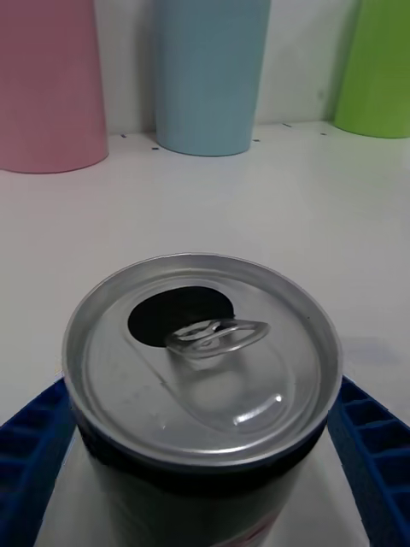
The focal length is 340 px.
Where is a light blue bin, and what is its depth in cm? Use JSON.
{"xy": [208, 69], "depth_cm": 41.8}
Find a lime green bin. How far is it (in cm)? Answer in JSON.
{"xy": [376, 84], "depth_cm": 58.8}
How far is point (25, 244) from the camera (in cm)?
27.5
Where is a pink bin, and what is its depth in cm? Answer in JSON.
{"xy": [51, 103], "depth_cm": 36.3}
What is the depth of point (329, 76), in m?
0.67
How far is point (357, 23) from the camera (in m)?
0.60
